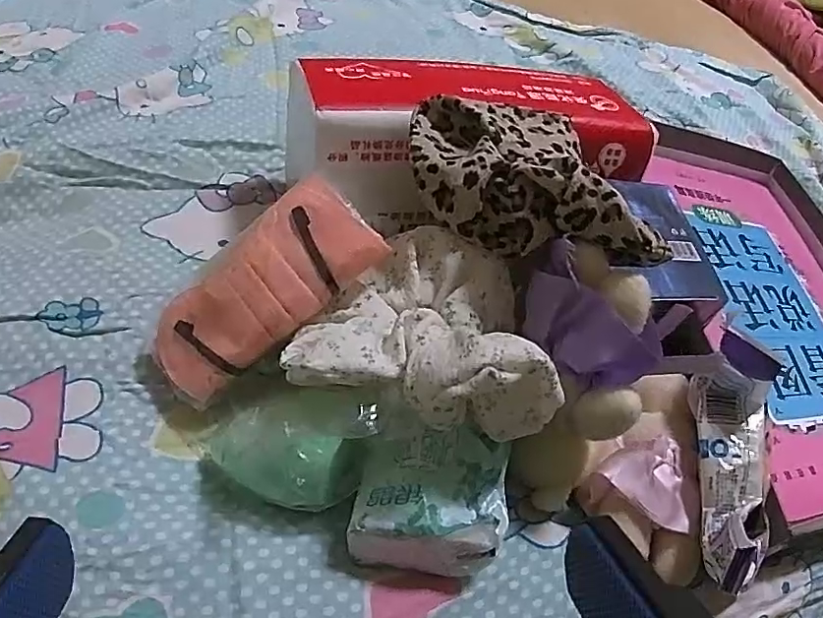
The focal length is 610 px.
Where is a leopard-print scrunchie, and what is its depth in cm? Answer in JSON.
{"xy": [511, 182], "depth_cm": 19.7}
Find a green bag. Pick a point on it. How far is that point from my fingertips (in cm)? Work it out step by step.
Where the fingertips would meet: at (322, 507), depth ≈ 13.1 cm
Green bag: at (291, 458), depth ≈ 19.4 cm
Forward = object depth - fingertip depth = 19.4 - 13.1 = 6.3 cm
Right of the fingertips ≈ -1.0 cm
Down from the fingertips ≈ 0.0 cm
Distance = √(forward² + right² + down²) = √(6.3² + (-1.0)² + 0.0²) = 6.4 cm
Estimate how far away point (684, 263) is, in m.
0.23
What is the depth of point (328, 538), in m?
0.20
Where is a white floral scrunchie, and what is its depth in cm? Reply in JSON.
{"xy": [428, 341], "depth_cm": 18.1}
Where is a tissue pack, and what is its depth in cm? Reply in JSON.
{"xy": [422, 498], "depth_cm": 18.9}
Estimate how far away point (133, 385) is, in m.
0.23
